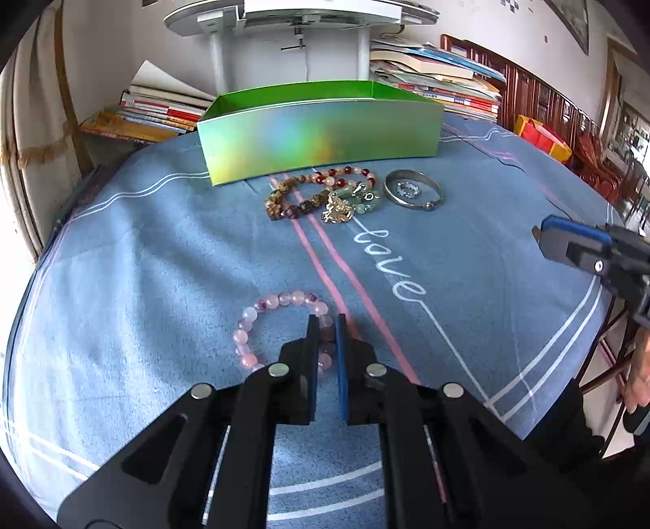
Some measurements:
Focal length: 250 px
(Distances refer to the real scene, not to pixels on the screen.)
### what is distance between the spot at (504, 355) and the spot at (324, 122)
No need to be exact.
Best guess: 10 in.

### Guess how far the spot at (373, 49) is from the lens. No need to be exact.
17 in.

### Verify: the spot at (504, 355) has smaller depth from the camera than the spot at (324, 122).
Yes.

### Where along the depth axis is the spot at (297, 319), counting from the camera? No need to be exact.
Depth: 5 in.

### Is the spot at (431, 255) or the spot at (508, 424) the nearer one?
The spot at (508, 424) is in front.

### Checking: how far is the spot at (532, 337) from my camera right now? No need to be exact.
I'd say 4 in.

